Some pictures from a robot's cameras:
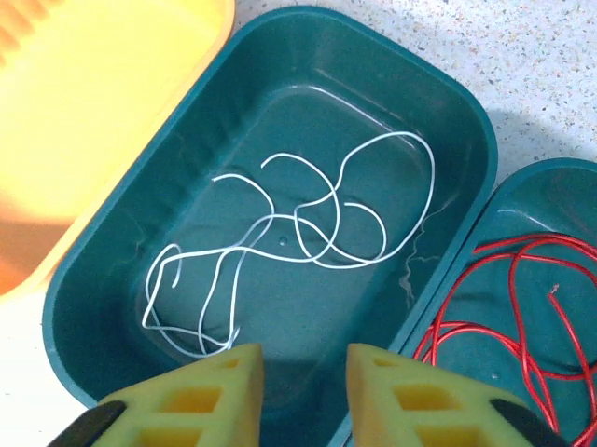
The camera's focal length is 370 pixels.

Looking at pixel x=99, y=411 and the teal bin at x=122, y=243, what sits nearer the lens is pixel x=99, y=411.
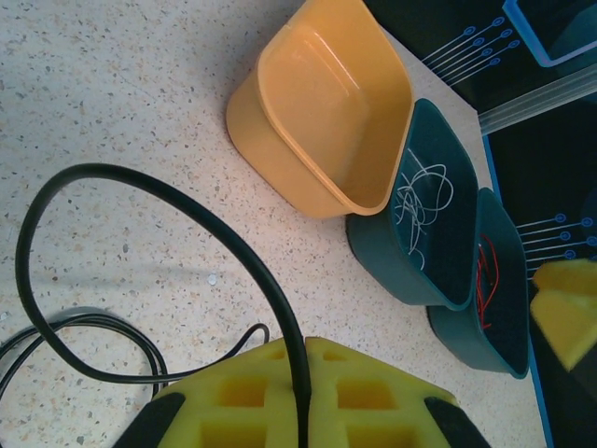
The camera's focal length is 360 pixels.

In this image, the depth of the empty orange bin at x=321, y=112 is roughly 40.0 cm.
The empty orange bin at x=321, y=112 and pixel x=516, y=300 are 39.9 cm apart.
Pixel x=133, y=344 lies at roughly 21.7 cm from the camera.
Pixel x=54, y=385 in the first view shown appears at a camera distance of 23.4 cm.
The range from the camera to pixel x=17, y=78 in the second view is 20.9 cm.
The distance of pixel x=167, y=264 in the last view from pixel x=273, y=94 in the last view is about 19.6 cm.
